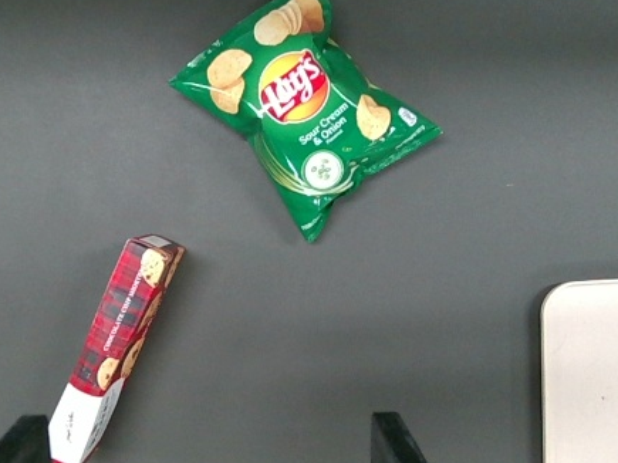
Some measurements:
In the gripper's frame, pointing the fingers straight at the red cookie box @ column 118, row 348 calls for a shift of 10.2 centimeters left and 10.0 centimeters down.
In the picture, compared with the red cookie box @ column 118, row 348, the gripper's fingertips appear lower.
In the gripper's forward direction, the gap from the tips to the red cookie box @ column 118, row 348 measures 31.9 centimeters.
